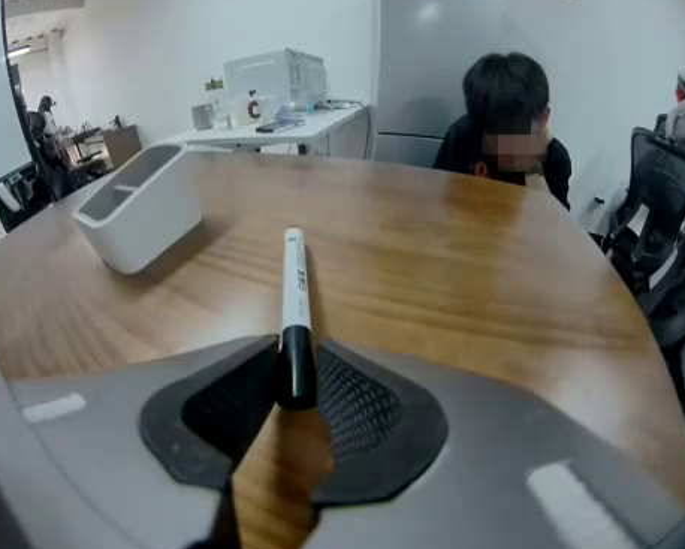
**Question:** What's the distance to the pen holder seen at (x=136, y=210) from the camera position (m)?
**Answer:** 0.139 m

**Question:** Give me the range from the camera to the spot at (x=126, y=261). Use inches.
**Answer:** 5.9 in

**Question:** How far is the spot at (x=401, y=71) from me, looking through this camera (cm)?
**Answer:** 66.1 cm

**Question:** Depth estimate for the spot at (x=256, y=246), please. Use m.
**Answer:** 0.207 m

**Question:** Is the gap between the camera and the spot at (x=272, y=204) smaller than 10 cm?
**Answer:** No

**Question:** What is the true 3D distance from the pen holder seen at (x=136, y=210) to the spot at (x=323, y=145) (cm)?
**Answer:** 136.8 cm

